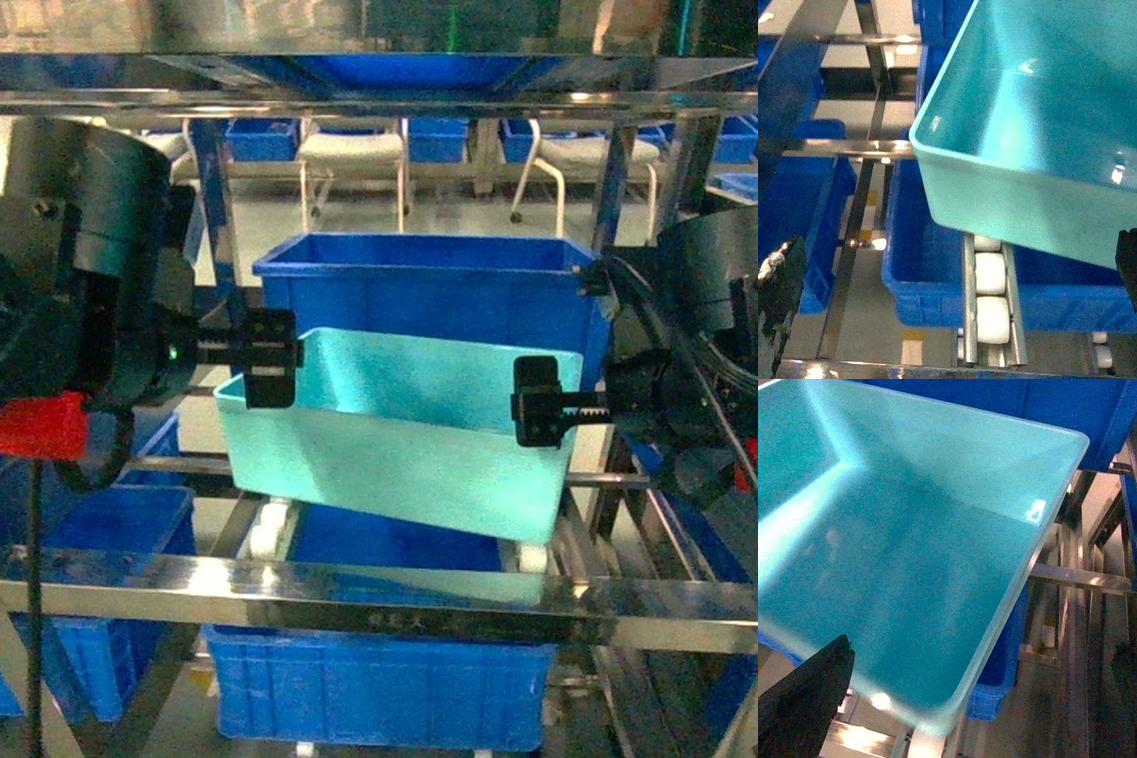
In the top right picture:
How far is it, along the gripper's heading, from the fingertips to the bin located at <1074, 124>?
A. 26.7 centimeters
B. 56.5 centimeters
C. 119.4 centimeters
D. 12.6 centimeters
A. 26.7 centimeters
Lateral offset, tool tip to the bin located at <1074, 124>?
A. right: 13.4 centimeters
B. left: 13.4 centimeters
A. right: 13.4 centimeters
